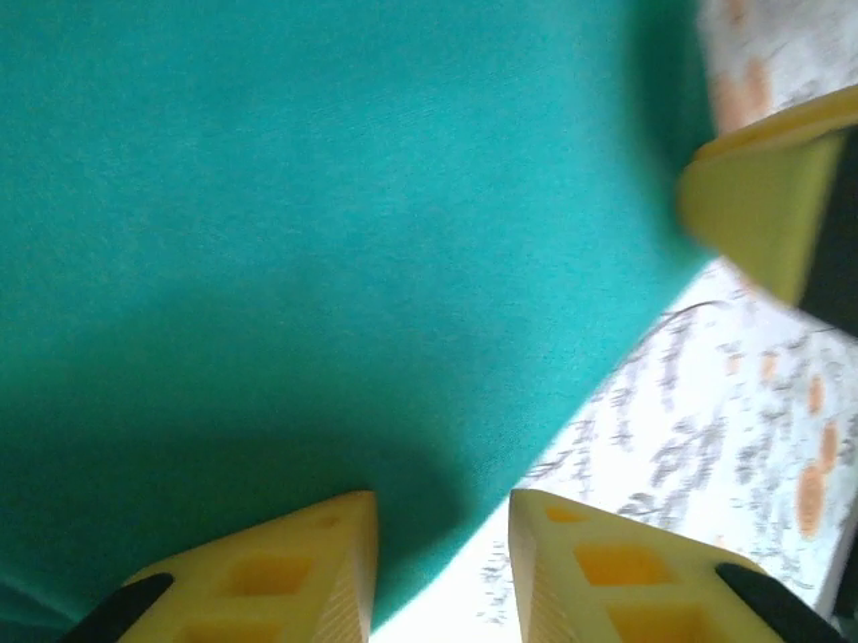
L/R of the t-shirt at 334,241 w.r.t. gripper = left
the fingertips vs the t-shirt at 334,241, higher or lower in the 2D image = lower
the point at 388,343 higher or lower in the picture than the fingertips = higher
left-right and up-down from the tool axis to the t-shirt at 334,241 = left 1.8 centimetres, up 4.7 centimetres
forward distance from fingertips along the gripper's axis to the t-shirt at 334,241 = 1.2 centimetres
